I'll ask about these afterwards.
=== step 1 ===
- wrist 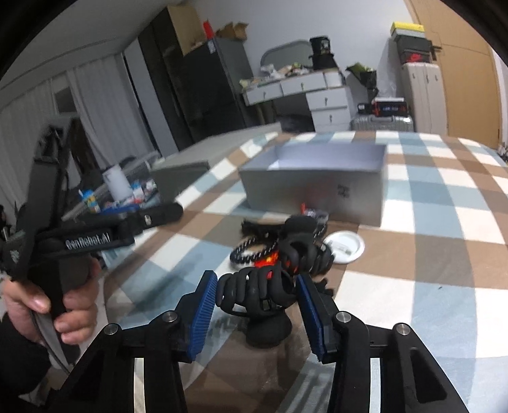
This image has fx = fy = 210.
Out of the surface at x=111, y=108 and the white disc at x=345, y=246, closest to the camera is the white disc at x=345, y=246.
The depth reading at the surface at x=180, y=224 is 13 inches.
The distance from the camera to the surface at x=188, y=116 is 95 inches.
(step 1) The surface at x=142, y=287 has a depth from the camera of 9 inches.
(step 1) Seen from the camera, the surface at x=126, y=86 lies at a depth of 98 inches.
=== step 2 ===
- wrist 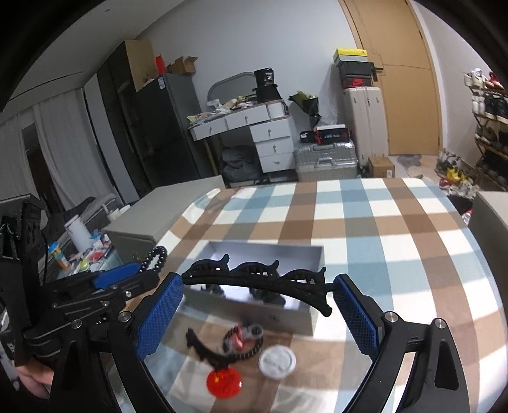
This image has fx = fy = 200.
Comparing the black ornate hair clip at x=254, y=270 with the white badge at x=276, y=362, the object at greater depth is the white badge.
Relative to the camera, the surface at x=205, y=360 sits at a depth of 8 inches.
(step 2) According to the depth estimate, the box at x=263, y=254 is 11 inches from the camera.
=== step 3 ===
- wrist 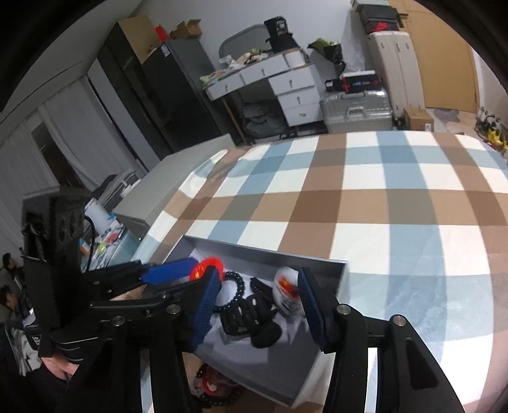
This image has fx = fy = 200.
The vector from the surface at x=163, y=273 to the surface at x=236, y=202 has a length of 8 inches.
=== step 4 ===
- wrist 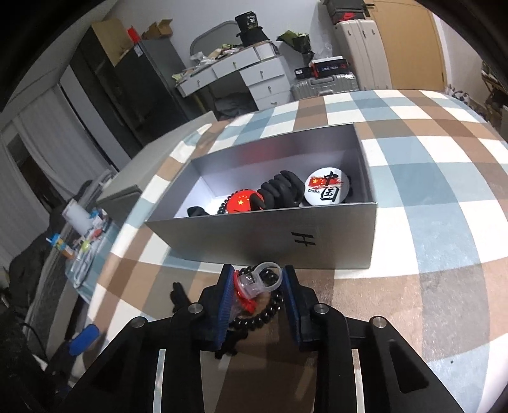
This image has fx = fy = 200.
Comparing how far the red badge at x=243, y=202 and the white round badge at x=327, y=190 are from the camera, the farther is the red badge.
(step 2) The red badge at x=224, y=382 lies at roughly 6 inches from the camera.
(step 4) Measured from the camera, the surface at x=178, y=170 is 16 inches away.
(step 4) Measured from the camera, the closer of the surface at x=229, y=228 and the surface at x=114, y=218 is the surface at x=229, y=228.
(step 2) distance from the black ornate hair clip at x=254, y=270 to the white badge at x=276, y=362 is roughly 6 inches
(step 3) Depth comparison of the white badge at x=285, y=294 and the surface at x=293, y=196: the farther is the surface at x=293, y=196.
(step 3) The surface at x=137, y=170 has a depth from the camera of 108 inches.
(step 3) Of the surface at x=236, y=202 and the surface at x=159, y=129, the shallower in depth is the surface at x=236, y=202.
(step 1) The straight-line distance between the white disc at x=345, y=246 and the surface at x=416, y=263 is 3 inches.
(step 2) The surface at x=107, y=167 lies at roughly 93 inches from the camera.
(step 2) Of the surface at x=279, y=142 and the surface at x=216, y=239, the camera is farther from the surface at x=279, y=142.
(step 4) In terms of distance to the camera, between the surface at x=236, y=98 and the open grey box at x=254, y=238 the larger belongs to the surface at x=236, y=98.
